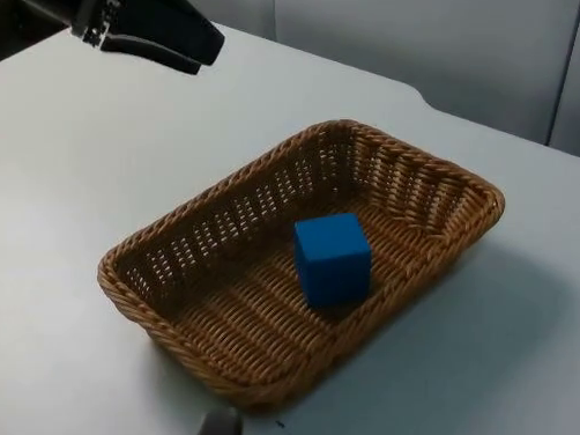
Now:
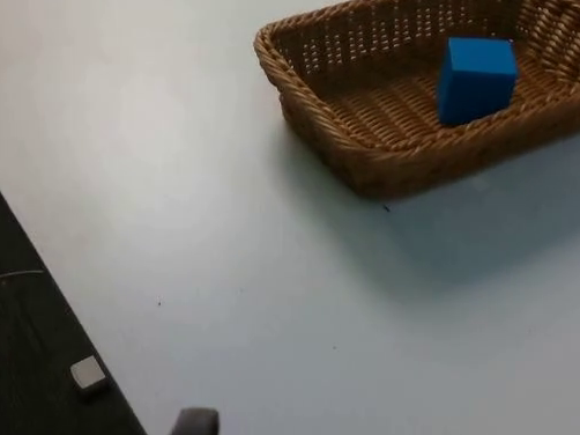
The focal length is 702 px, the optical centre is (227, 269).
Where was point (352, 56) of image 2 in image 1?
[205, 252]
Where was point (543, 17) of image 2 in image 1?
[378, 167]
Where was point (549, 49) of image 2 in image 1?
[392, 196]
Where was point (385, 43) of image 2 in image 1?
[233, 230]
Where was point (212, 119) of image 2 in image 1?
[73, 360]
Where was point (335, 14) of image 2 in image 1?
[176, 221]
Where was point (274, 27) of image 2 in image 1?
[115, 253]
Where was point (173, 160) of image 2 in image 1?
[39, 425]
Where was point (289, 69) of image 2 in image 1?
[140, 304]
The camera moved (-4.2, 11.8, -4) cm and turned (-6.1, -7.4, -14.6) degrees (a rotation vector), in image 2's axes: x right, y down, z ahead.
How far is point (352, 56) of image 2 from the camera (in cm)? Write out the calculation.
Match in image 1: (205, 252)
Lens distortion: small
With the camera's turn undone = (205, 252) rotated by (6.1, 7.4, 14.6) degrees = (310, 184)
Shift in y = 184 - 56 = 128 px
Pixels from centre = 184 - 269 = -85 px
Depth = (focal length * move down - pixels from centre * move ahead) / shift = (702 * 11.8 - (-85) * (-4)) / 128 = (8283.6 - 340) / 128 = 7943.6 / 128 = 62.1 cm
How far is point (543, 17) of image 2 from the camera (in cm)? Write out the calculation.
Match in image 1: (378, 167)
Lens distortion: small
With the camera's turn undone = (378, 167) rotated by (6.1, 7.4, 14.6) degrees = (511, 140)
Shift in y = 140 - 17 = 123 px
Pixels from centre = 140 - 269 = -129 px
Depth = (focal length * move down - pixels from centre * move ahead) / shift = (702 * 11.8 - (-129) * (-4)) / 123 = (8283.6 - 516) / 123 = 7767.6 / 123 = 63.2 cm
